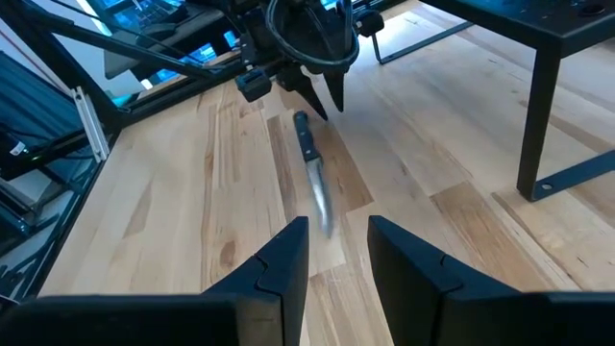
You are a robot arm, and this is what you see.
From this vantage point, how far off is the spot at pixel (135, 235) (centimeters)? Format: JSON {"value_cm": 38.1}
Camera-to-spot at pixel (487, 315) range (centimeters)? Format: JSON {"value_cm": 4.6}
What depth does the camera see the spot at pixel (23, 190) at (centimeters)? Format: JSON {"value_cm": 237.9}
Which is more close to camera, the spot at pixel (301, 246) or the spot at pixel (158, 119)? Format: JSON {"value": "spot at pixel (301, 246)"}
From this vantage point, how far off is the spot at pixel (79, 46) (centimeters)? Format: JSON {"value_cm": 58.1}
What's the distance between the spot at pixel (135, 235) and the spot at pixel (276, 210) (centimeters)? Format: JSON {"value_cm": 19.1}
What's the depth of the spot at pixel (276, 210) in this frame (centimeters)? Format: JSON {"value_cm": 33.1}
